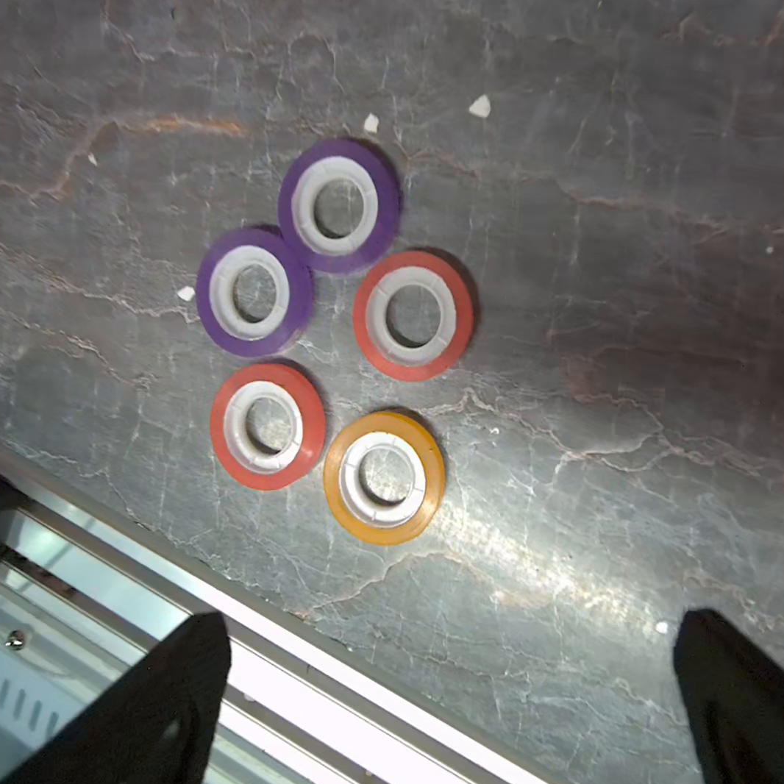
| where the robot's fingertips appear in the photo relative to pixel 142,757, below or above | above |
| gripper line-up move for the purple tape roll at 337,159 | left by 48 millimeters, then up by 64 millimeters |
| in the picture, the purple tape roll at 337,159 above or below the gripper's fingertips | above |
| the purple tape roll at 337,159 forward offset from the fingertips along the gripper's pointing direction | 166 millimeters |
